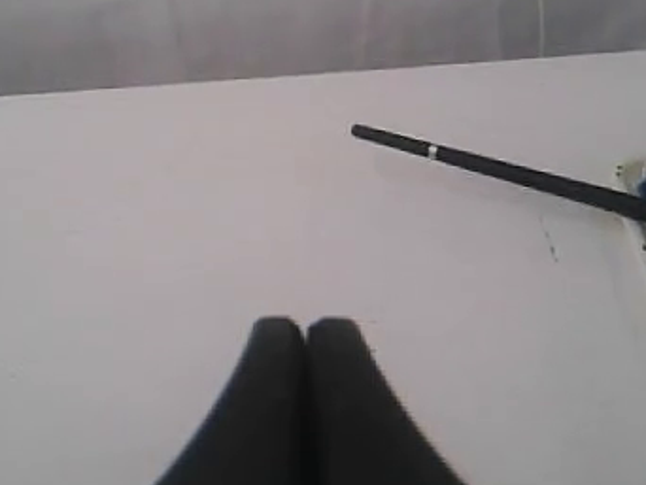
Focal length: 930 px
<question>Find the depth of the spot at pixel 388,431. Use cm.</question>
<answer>9.0 cm from the camera.</answer>
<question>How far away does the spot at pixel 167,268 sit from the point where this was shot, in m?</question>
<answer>It's about 0.530 m away.</answer>
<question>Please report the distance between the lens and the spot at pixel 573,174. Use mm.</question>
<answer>572 mm from the camera.</answer>
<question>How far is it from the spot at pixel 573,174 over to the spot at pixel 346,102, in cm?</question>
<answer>It's about 19.4 cm.</answer>
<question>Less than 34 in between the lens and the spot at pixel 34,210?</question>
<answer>yep</answer>
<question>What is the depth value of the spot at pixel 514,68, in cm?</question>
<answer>Roughly 71.6 cm from the viewpoint.</answer>
